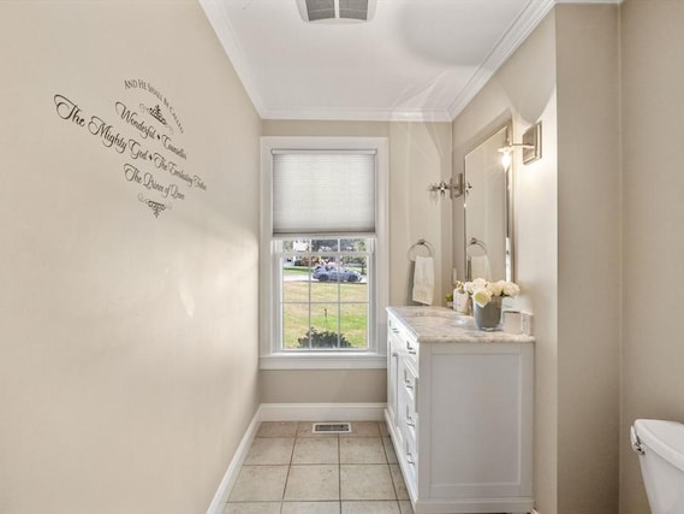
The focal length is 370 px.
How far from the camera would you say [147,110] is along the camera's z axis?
120cm

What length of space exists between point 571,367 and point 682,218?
74 cm

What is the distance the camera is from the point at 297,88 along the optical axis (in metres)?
2.67

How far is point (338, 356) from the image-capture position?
3096 millimetres

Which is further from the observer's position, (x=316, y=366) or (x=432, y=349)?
(x=316, y=366)

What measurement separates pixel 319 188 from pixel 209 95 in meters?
1.39

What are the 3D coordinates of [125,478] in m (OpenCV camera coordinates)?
(-0.64, 0.65, 1.09)

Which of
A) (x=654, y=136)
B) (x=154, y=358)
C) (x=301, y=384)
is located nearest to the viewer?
(x=154, y=358)

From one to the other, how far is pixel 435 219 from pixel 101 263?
2.61 meters

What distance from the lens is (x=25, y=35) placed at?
73 cm

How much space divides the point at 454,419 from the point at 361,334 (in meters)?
1.39

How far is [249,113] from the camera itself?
2659mm

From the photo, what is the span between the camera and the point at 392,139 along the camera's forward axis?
312 centimetres

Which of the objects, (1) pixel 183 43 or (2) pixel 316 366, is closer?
(1) pixel 183 43

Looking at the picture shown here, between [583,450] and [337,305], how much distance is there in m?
1.95

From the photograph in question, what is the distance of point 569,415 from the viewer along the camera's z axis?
5.49 ft

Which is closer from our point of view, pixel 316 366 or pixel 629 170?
pixel 629 170

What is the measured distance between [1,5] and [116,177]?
42cm

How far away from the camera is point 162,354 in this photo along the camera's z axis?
1319mm

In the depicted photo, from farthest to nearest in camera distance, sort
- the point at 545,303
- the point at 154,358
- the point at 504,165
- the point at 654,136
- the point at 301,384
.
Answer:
the point at 301,384 > the point at 504,165 > the point at 545,303 > the point at 654,136 > the point at 154,358

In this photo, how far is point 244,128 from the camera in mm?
2516

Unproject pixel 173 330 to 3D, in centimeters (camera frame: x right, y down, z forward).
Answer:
(-64, 28, 141)

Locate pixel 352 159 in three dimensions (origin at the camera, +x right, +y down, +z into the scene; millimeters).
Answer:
(90, -816, 3118)
